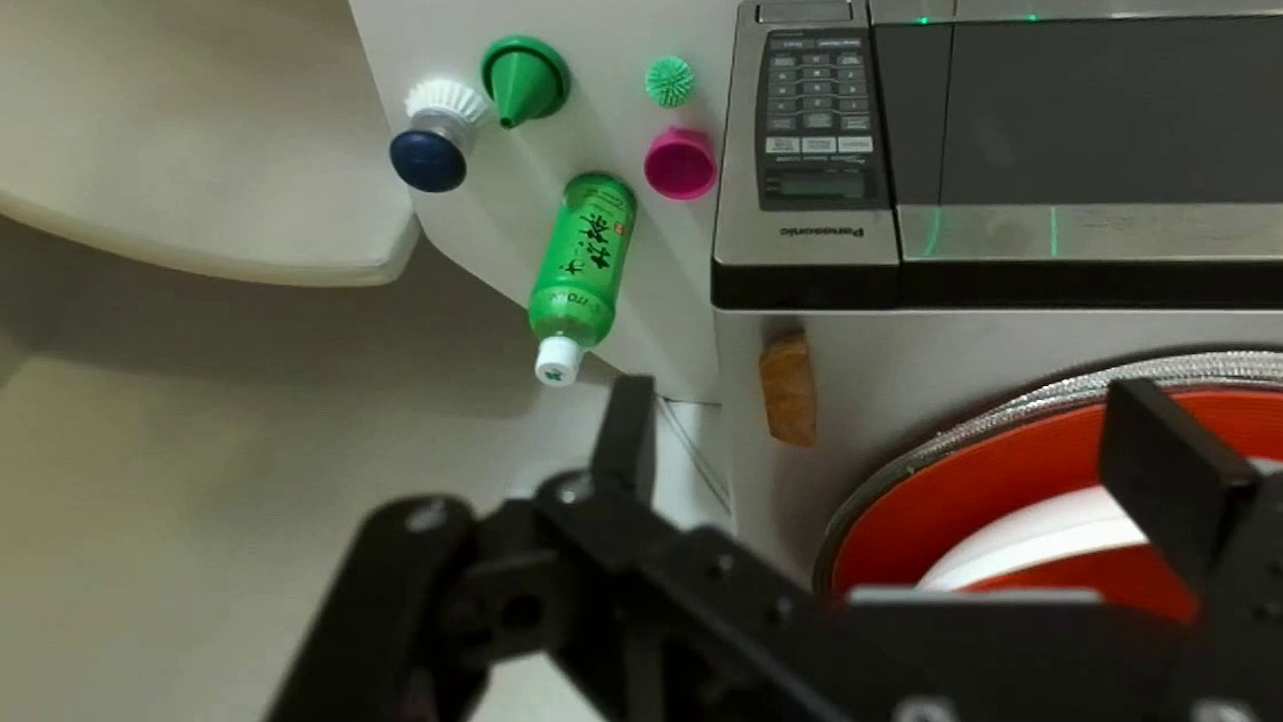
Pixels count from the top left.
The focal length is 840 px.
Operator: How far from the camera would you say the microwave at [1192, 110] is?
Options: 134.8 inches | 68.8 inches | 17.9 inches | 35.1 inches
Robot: 17.9 inches
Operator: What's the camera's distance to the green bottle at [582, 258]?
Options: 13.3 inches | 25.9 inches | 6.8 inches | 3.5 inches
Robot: 25.9 inches
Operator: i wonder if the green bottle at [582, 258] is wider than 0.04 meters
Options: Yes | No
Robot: Yes
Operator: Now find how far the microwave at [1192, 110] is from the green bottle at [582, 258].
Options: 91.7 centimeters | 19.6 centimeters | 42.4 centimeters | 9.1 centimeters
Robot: 42.4 centimeters
